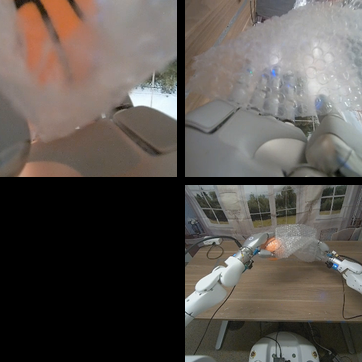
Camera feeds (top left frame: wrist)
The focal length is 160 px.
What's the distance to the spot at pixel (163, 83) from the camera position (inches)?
The spot at pixel (163, 83) sits about 19.3 in away.

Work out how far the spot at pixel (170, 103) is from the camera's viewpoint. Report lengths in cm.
50.4 cm, roughly.

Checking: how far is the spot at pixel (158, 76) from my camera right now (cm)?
Its depth is about 48.9 cm.

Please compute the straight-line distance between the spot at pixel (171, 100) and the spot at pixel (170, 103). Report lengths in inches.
approx 0.3 in

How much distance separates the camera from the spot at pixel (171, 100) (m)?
Its depth is about 0.500 m.

